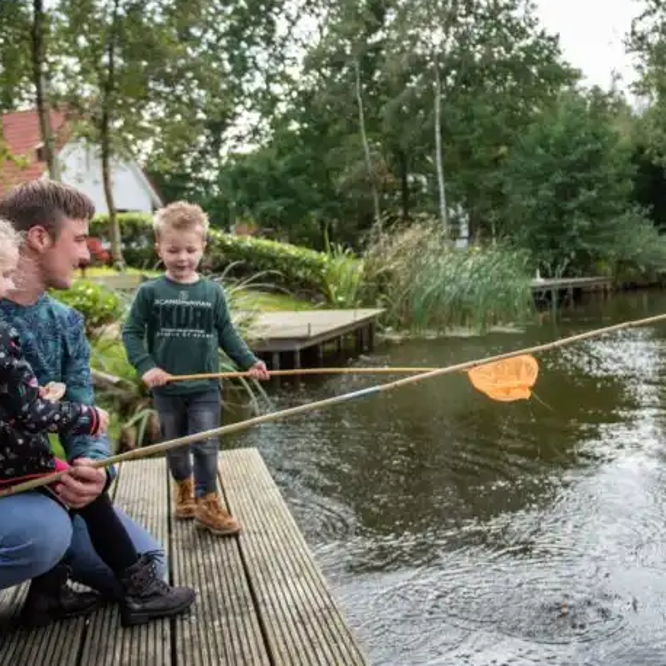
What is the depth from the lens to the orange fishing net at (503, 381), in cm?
286.3
